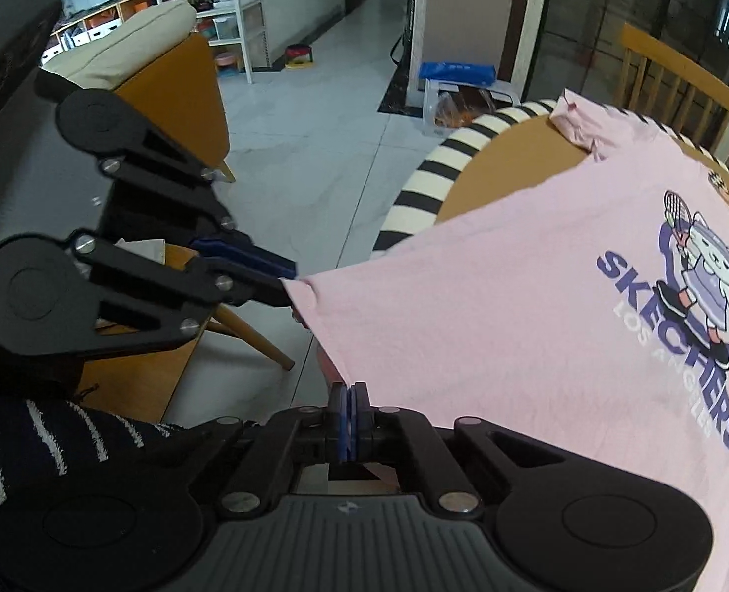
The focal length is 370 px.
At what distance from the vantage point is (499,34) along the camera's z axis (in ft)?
4.197

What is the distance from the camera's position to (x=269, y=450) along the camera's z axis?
7.3cm

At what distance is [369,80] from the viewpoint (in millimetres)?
1746

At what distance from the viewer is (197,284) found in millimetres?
151

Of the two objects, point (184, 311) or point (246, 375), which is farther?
point (246, 375)

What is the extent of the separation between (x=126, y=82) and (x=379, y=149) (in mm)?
945

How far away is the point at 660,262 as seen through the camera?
227 millimetres

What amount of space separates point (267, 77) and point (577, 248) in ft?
7.058

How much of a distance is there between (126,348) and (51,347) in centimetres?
2.9

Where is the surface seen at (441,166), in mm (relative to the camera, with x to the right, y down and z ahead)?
(58, -98, 266)

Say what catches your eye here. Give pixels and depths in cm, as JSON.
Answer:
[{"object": "table", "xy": [507, 168], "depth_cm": 27.7}, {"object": "shirt", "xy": [536, 321], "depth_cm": 19.9}]

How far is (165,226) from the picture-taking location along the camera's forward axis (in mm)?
158

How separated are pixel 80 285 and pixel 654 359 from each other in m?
0.305

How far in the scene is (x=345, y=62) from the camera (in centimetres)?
191.2

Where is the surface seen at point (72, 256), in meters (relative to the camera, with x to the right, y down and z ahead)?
(-0.109, -0.016, 0.106)

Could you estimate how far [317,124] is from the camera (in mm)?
1470

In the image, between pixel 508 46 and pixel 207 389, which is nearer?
pixel 207 389

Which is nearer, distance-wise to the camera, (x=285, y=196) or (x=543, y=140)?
(x=543, y=140)
